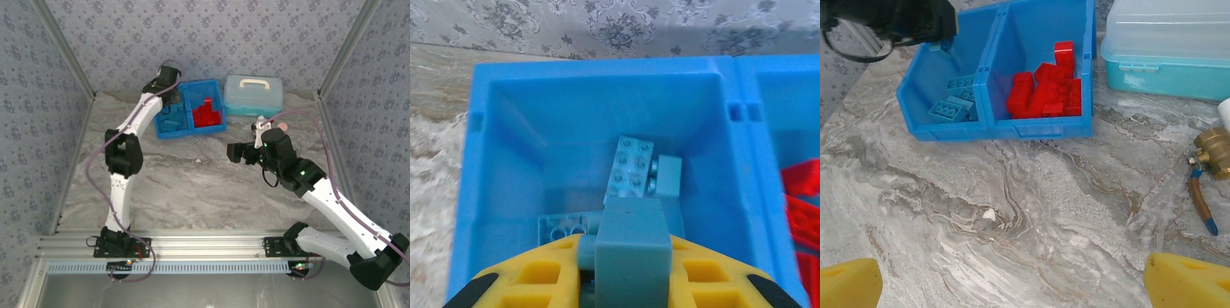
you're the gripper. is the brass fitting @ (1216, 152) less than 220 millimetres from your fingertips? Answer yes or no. No.
